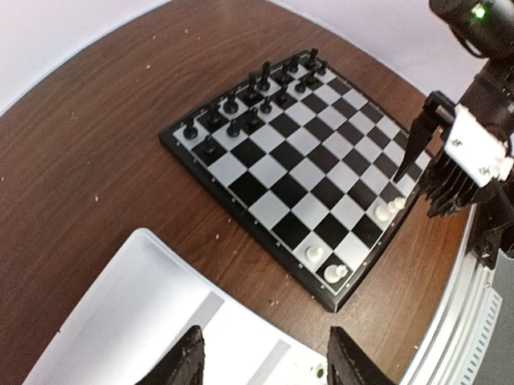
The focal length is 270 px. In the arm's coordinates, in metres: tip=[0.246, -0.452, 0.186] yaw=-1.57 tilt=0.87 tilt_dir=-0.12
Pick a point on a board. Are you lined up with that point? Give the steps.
Board: at (302, 176)
Going straight down, the gripper lands at: (241, 326)
Gap right in the image ≈ 0.061 m
Gap up in the image ≈ 0.163 m
Image right, in the arm's axes = (cos(yaw), sin(yaw)) = (cos(-1.57), sin(-1.57)) = (0.001, -1.000)
Image up, in the arm's axes = (-sin(yaw), cos(yaw)) = (1.000, 0.001)
Move = gap right × image right + gap up × image up = 0.061 × (0.001, -1.000) + 0.163 × (1.000, 0.001) = (0.163, -0.061) m
New position = tip + move = (0.246, -0.452) + (0.163, -0.061) = (0.409, -0.513) m
Length of the move = √(0.163² + (-0.061)²) = 0.174 m
Lined up (within 0.02 m)? 0.174 ≥ 0.02, so no
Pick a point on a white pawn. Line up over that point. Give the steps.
White pawn: at (334, 272)
Going straight down, the gripper lands at: (241, 326)
Gap right in the image ≈ 0.090 m
Gap up in the image ≈ 0.054 m
Image right, in the arm's axes = (cos(yaw), sin(yaw)) = (cos(-1.57), sin(-1.57)) = (0.001, -1.000)
Image up, in the arm's axes = (-sin(yaw), cos(yaw)) = (1.000, 0.001)
Move = gap right × image right + gap up × image up = 0.090 × (0.001, -1.000) + 0.054 × (1.000, 0.001) = (0.054, -0.090) m
New position = tip + move = (0.246, -0.452) + (0.054, -0.090) = (0.300, -0.542) m
Length of the move = √(0.054² + (-0.090)²) = 0.105 m
Lined up before the move (within 0.02 m)? 0.105 ≥ 0.02, so no
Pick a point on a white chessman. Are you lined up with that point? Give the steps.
White chessman: at (384, 212)
Going straight down, the gripper lands at: (241, 326)
Gap right in the image ≈ 0.162 m
Gap up in the image ≈ 0.124 m
Image right, in the arm's axes = (cos(yaw), sin(yaw)) = (cos(-1.57), sin(-1.57)) = (0.001, -1.000)
Image up, in the arm's axes = (-sin(yaw), cos(yaw)) = (1.000, 0.001)
Move = gap right × image right + gap up × image up = 0.162 × (0.001, -1.000) + 0.124 × (1.000, 0.001) = (0.124, -0.162) m
New position = tip + move = (0.246, -0.452) + (0.124, -0.162) = (0.370, -0.614) m
Length of the move = √(0.124² + (-0.162)²) = 0.204 m
Lined up (within 0.02 m)? 0.204 ≥ 0.02, so no
